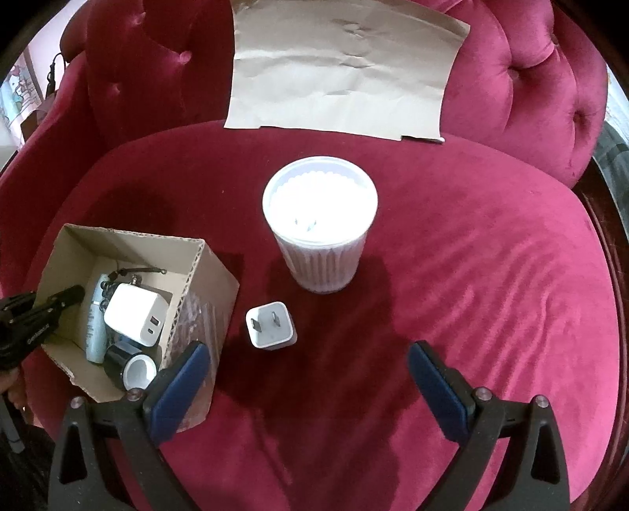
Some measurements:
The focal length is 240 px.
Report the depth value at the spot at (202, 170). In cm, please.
Roughly 25.7 centimetres
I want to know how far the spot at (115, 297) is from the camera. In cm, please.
Roughly 15.7 centimetres
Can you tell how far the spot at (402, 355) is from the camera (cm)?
Roughly 16.2 centimetres
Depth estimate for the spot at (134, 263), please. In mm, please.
Roughly 198 millimetres
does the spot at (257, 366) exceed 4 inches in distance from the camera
Yes
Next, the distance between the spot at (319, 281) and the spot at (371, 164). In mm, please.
Roughly 161 millimetres
